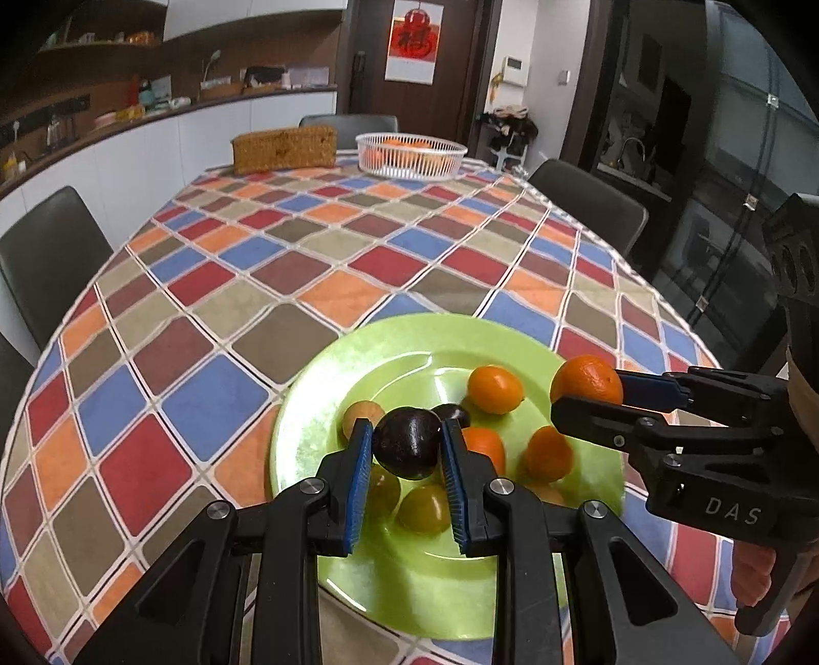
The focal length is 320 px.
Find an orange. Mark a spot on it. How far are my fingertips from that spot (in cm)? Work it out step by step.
Where the fingertips would meet: pixel (405, 429), depth ≈ 13.1 cm
Orange: pixel (493, 389), depth ≈ 18.9 cm
Ahead = object depth - fingertip depth = 18.9 - 13.1 = 5.8 cm
Right of the fingertips ≈ 5.4 cm
Down from the fingertips ≈ -0.9 cm
Straight-line distance = sqrt(ahead^2 + right^2 + down^2) = sqrt(5.8^2 + 5.4^2 + (-0.9)^2) = 8.0 cm
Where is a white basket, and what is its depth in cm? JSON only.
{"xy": [436, 162], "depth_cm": 60.5}
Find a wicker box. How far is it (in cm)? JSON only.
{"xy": [300, 146], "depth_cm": 59.2}
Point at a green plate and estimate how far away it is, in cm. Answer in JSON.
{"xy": [410, 582], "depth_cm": 11.8}
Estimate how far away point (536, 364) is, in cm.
22.5
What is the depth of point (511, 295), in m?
0.32
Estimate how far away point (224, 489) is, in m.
0.15
